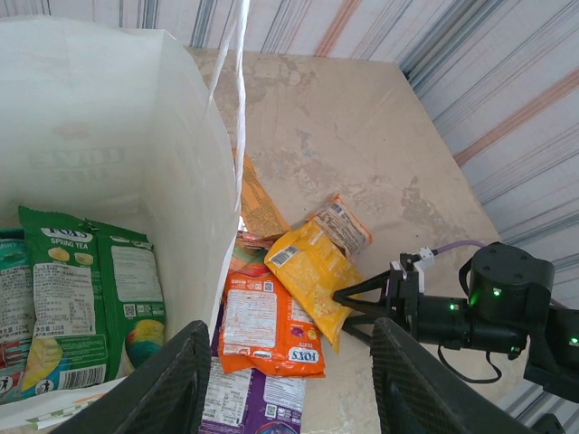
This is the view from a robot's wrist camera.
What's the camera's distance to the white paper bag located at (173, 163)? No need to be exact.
29 cm

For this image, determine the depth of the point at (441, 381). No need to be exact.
6 cm

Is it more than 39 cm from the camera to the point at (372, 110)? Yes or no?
yes

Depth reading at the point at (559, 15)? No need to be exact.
64 cm

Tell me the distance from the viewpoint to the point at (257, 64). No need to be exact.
65 cm

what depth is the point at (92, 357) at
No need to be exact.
28 cm

